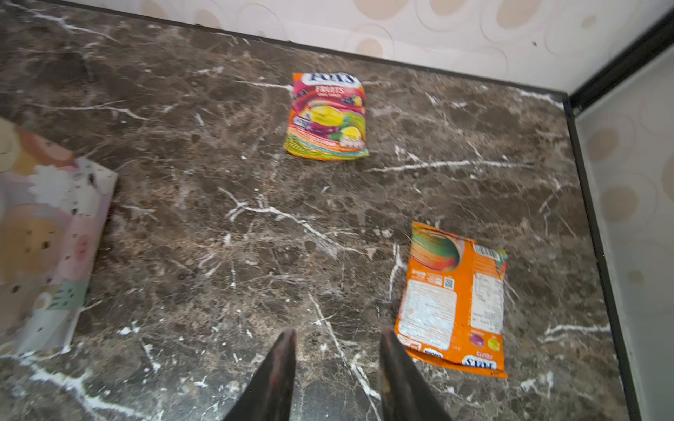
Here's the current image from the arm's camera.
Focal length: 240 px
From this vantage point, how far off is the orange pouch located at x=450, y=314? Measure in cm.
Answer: 27cm
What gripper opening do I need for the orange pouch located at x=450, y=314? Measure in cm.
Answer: 12cm
